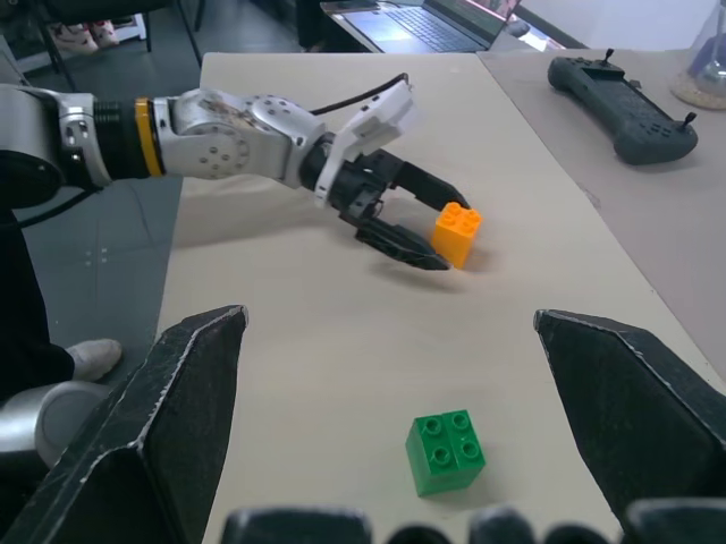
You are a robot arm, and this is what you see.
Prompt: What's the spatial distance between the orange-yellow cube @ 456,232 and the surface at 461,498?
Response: 185mm.

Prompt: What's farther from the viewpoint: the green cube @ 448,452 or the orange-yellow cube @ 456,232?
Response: The orange-yellow cube.

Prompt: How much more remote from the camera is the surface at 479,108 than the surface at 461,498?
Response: 303mm.

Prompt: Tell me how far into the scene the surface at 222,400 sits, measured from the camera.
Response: 84mm.

